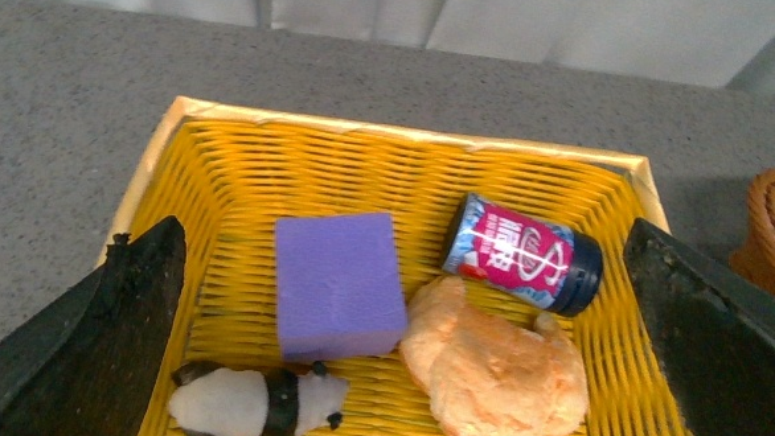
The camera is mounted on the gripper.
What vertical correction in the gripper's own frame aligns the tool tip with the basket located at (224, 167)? 10.4 cm down
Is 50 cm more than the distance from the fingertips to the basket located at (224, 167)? yep
